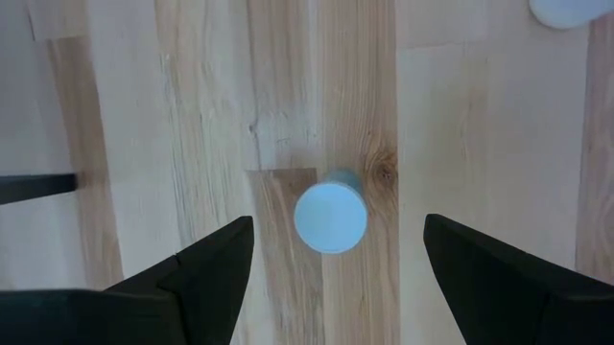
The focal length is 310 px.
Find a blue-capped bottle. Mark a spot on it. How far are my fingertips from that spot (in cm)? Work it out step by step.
Where the fingertips would meet: at (338, 230), depth: about 11.0 cm
Blue-capped bottle: at (331, 218), depth: about 11.1 cm
Ahead = object depth - fingertip depth = 11.1 - 11.0 = 0.1 cm
Right of the fingertips: about -0.2 cm
Down from the fingertips: about -0.4 cm
Straight-line distance = sqrt(ahead^2 + right^2 + down^2) = sqrt(0.1^2 + (-0.2)^2 + (-0.4)^2) = 0.5 cm
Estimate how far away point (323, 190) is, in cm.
11.0
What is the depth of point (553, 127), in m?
0.152
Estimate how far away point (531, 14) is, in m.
0.146
